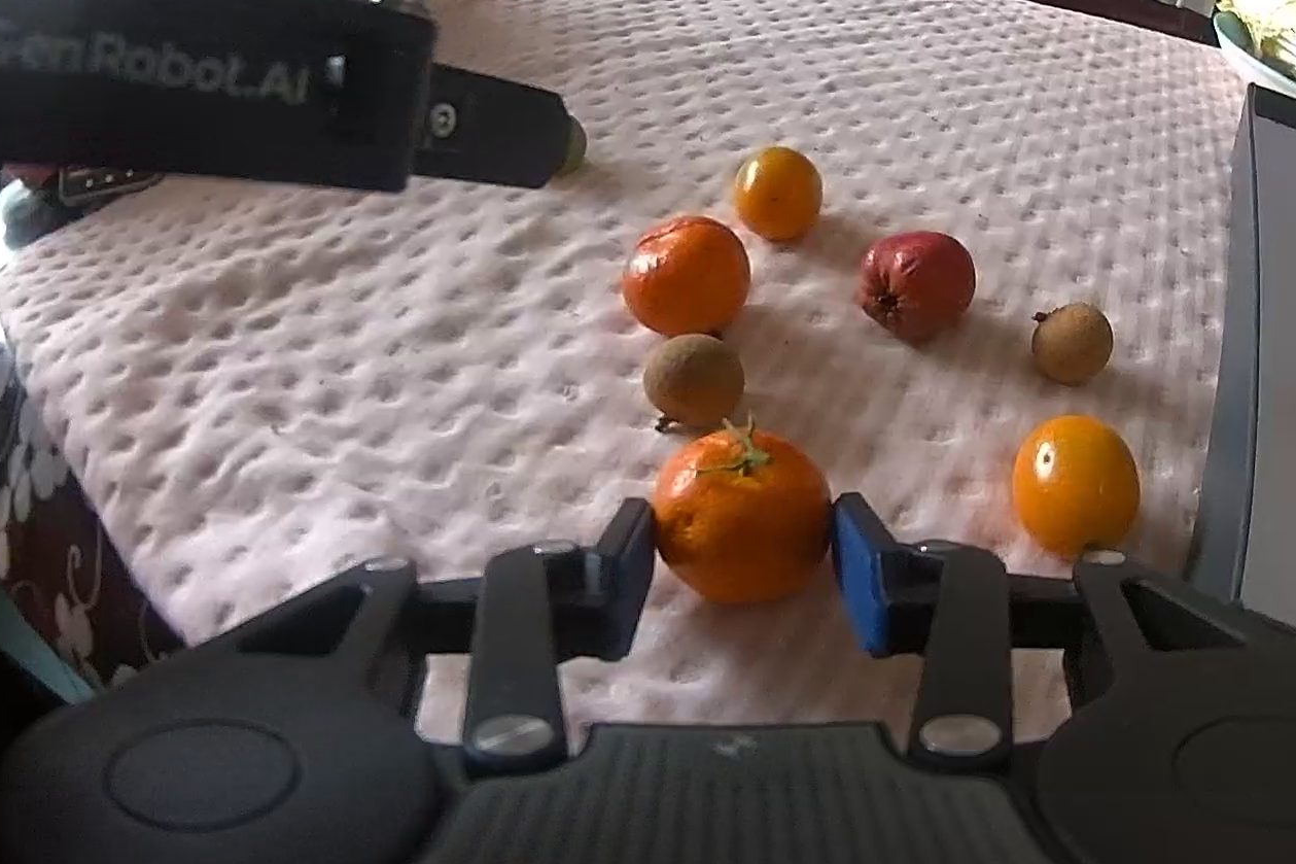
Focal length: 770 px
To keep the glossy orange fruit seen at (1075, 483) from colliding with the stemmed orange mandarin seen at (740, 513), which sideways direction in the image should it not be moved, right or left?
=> Left
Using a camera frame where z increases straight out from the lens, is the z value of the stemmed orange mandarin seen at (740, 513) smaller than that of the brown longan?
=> Yes
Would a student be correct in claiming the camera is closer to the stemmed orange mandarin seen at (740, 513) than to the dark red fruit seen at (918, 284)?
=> Yes
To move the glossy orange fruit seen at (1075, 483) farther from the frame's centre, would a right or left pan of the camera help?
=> Left
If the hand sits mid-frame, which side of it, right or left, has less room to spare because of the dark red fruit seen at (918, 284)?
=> Right
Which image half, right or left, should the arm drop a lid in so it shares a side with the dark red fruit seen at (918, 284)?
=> Right
